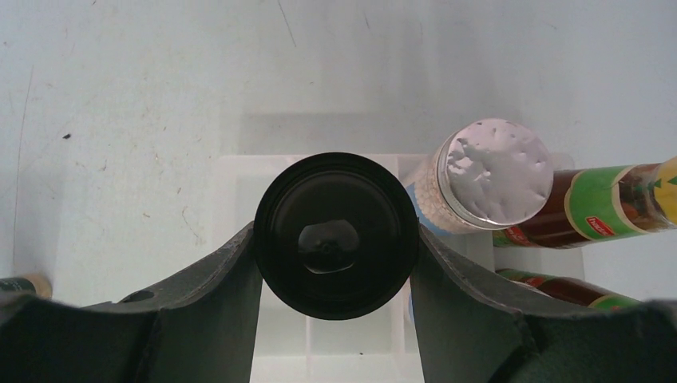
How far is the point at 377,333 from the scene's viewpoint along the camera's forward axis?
0.31 m

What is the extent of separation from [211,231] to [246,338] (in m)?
0.23

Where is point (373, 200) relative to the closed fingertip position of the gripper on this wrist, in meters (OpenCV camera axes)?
(0.013, -0.014, -0.025)

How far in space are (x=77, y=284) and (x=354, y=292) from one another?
1.011 ft

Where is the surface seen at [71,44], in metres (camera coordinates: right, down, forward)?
(-0.270, -0.147, 0.340)

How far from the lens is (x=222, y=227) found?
0.32 metres

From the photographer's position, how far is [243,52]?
34.5cm

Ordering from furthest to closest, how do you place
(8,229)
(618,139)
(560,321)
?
(618,139) → (8,229) → (560,321)

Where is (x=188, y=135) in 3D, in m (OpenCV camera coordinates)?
(-0.148, -0.054, 0.330)

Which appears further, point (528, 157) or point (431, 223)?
point (431, 223)

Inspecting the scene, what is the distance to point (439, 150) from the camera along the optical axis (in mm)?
191

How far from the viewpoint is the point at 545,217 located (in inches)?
8.36

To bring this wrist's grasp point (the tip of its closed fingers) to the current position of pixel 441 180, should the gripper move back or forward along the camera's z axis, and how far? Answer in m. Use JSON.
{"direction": "forward", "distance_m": 0.031}

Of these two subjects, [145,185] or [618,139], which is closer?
[145,185]

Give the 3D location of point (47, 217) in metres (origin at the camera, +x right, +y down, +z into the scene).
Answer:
(-0.272, 0.024, 0.315)

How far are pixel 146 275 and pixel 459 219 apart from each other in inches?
10.96

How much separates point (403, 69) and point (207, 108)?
199mm

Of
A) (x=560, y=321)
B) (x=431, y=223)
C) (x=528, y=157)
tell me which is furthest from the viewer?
(x=431, y=223)

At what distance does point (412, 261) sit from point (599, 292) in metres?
0.15

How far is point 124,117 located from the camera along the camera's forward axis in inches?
13.04

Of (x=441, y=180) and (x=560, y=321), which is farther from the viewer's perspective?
(x=441, y=180)

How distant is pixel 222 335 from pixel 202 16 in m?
0.36

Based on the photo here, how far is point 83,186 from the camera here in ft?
1.05

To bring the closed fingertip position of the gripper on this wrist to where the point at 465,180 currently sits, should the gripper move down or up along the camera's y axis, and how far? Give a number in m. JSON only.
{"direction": "up", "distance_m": 0.022}

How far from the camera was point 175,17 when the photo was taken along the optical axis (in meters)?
0.35

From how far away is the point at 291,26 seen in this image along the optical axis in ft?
1.15

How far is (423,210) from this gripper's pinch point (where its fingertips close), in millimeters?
95
